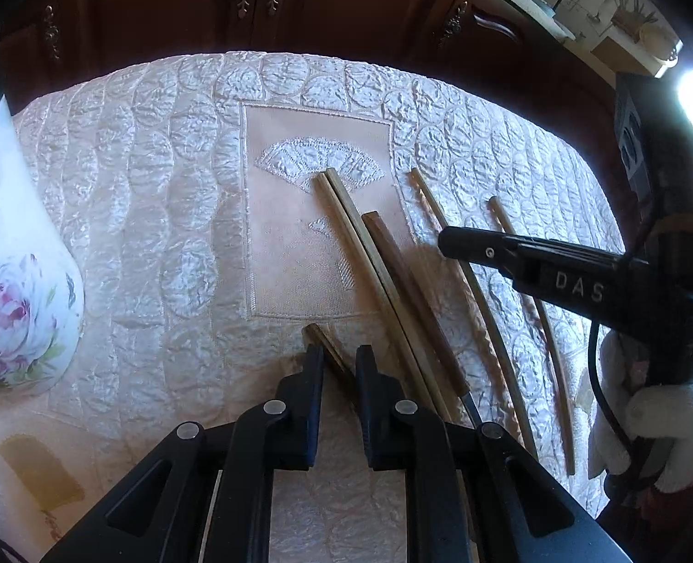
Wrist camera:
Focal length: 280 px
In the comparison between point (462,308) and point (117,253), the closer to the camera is point (117,253).
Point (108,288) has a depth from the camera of 10.6cm.
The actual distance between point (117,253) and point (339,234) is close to 12.4cm.
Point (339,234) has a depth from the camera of 15.3cm.
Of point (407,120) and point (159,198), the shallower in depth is point (159,198).
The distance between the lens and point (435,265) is 16.4cm.
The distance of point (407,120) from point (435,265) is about 10.8cm.
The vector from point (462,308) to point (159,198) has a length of 18.6cm.
